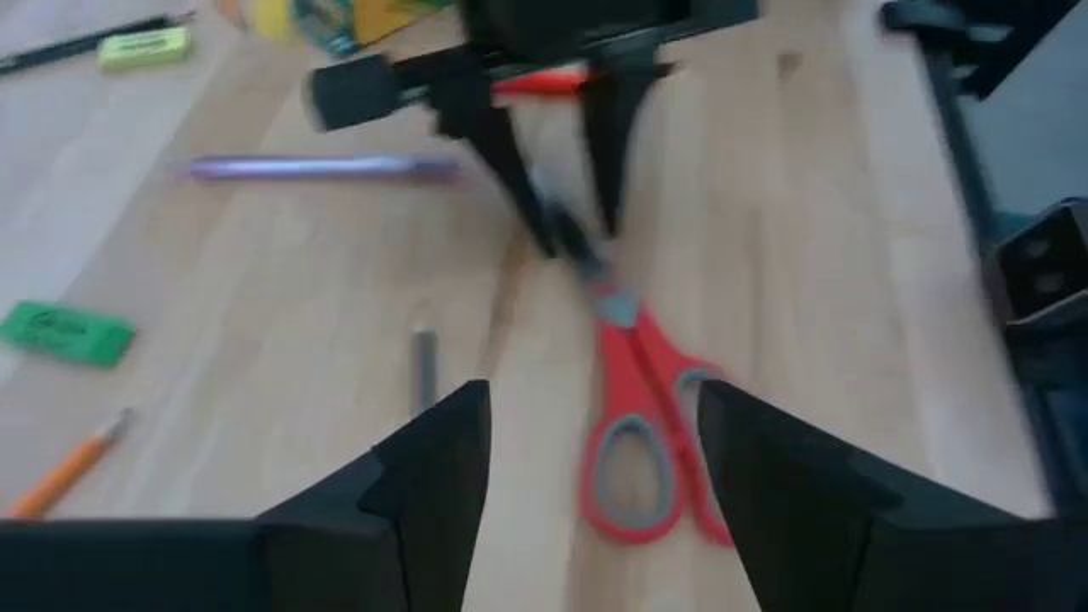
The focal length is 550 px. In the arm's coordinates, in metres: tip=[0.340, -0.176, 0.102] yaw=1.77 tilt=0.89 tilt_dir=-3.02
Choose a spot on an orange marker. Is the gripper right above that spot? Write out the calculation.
Orange marker: pixel (43, 495)
Where the gripper would land: (550, 515)
Offset right in the image ≈ -0.184 m
Offset up in the image ≈ 0.004 m
Image right, in the arm's axes = (cos(yaw), sin(yaw)) = (cos(1.77), sin(1.77)) = (-0.198, 0.980)
Image up, in the arm's axes = (-sin(yaw), cos(yaw)) = (-0.980, -0.198)
Move = offset right * image right + offset up * image up = -0.184 * (-0.198, 0.980) + 0.004 * (-0.980, -0.198) = (0.033, -0.181) m
New position = tip + move = (0.340, -0.176) + (0.033, -0.181) = (0.373, -0.357) m
Length of the move = sqrt(0.033^2 + (-0.181)^2) = 0.184 m
Lined up (within 0.02 m)? 0.184 >= 0.02, so no
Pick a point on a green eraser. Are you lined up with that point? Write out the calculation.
Green eraser: pixel (80, 337)
Where the gripper would land: (550, 515)
Offset right in the image ≈ -0.194 m
Offset up in the image ≈ 0.067 m
Image right, in the arm's axes = (cos(yaw), sin(yaw)) = (cos(1.77), sin(1.77)) = (-0.198, 0.980)
Image up, in the arm's axes = (-sin(yaw), cos(yaw)) = (-0.980, -0.198)
Move = offset right * image right + offset up * image up = -0.194 * (-0.198, 0.980) + 0.067 * (-0.980, -0.198) = (-0.027, -0.203) m
New position = tip + move = (0.340, -0.176) + (-0.027, -0.203) = (0.313, -0.379) m
Length of the move = sqrt((-0.027)^2 + (-0.203)^2) = 0.205 m
Lined up (within 0.02 m)? 0.205 >= 0.02, so no
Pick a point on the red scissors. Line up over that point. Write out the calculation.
Red scissors: pixel (651, 371)
Where the gripper would land: (550, 515)
Offset right in the image ≈ 0.041 m
Offset up in the image ≈ 0.055 m
Image right, in the arm's axes = (cos(yaw), sin(yaw)) = (cos(1.77), sin(1.77)) = (-0.198, 0.980)
Image up, in the arm's axes = (-sin(yaw), cos(yaw)) = (-0.980, -0.198)
Move = offset right * image right + offset up * image up = 0.041 * (-0.198, 0.980) + 0.055 * (-0.980, -0.198) = (-0.062, 0.029) m
New position = tip + move = (0.340, -0.176) + (-0.062, 0.029) = (0.278, -0.147) m
Length of the move = sqrt((-0.062)^2 + 0.029^2) = 0.068 m
Lined up before moving (within 0.02 m)? 0.068 >= 0.02, so no
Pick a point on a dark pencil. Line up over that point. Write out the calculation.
Dark pencil: pixel (80, 45)
Where the gripper would land: (550, 515)
Offset right in the image ≈ -0.274 m
Offset up in the image ≈ 0.258 m
Image right, in the arm's axes = (cos(yaw), sin(yaw)) = (cos(1.77), sin(1.77)) = (-0.198, 0.980)
Image up, in the arm's axes = (-sin(yaw), cos(yaw)) = (-0.980, -0.198)
Move = offset right * image right + offset up * image up = -0.274 * (-0.198, 0.980) + 0.258 * (-0.980, -0.198) = (-0.199, -0.320) m
New position = tip + move = (0.340, -0.176) + (-0.199, -0.320) = (0.141, -0.496) m
Length of the move = sqrt((-0.199)^2 + (-0.320)^2) = 0.377 m
Lined up before moving (within 0.02 m)? 0.377 >= 0.02, so no
